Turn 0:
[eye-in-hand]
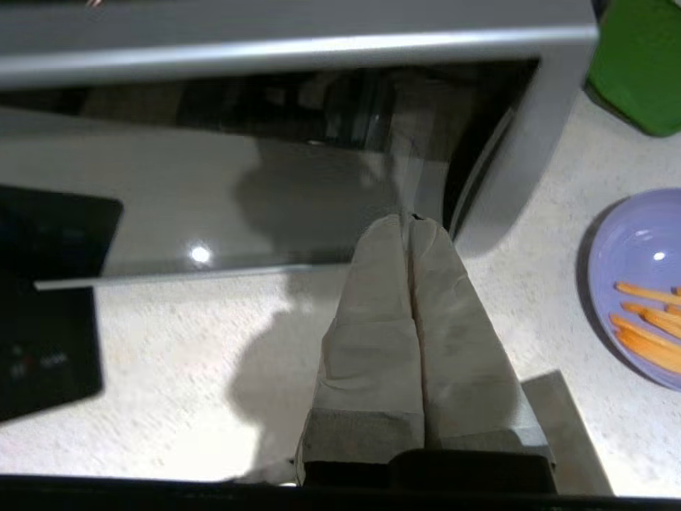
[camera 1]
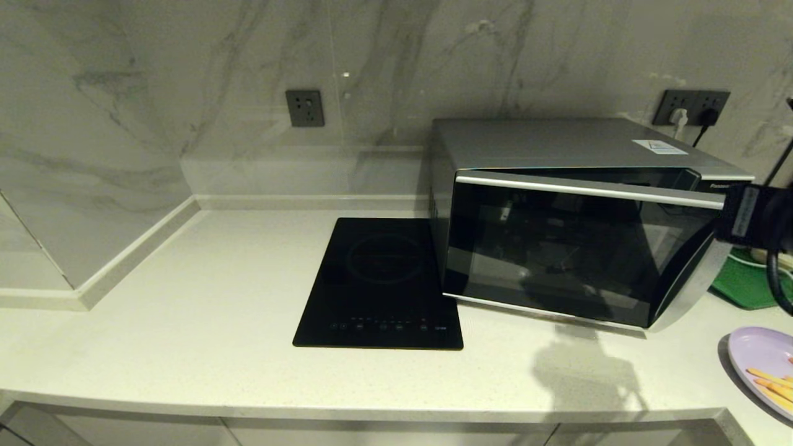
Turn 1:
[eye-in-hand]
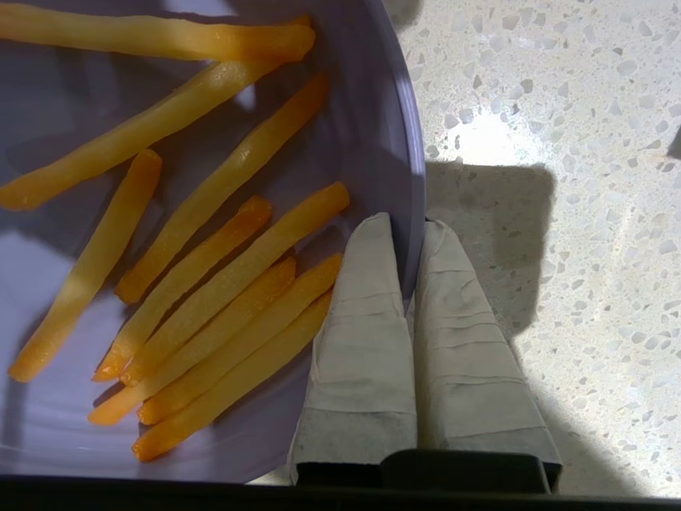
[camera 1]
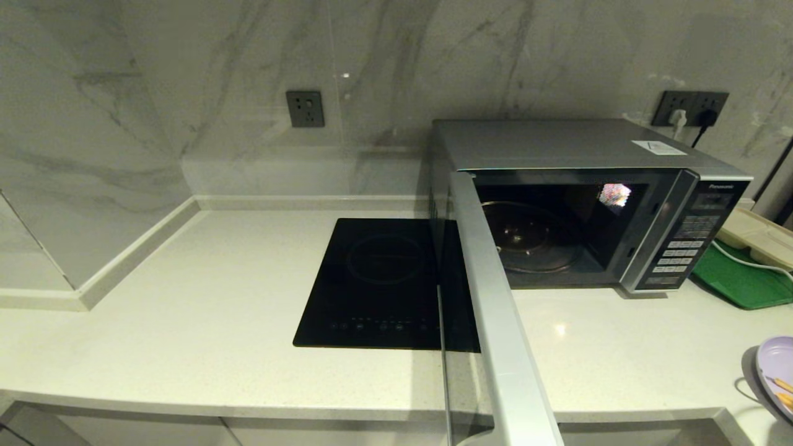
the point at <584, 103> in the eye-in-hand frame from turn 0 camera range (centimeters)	45.6
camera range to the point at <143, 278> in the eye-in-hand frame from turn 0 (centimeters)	42.2
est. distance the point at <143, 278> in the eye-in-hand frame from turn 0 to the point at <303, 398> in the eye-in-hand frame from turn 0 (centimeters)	18.1
